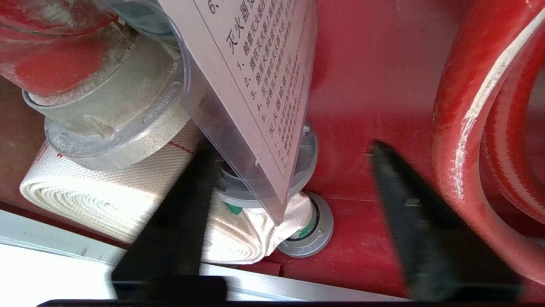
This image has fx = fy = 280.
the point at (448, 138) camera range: 4.4 inches
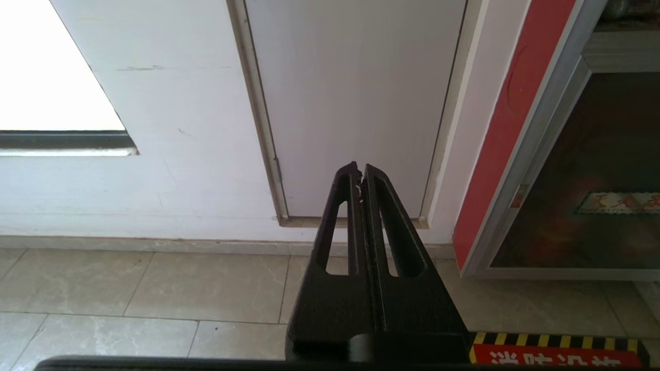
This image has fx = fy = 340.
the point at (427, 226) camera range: 49.5 inches
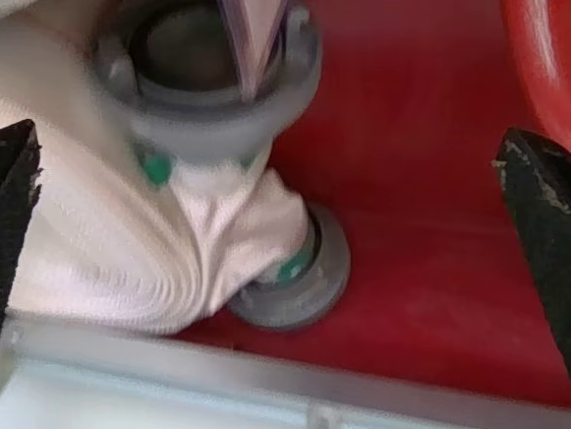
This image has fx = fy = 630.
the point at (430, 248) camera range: 20.1 inches
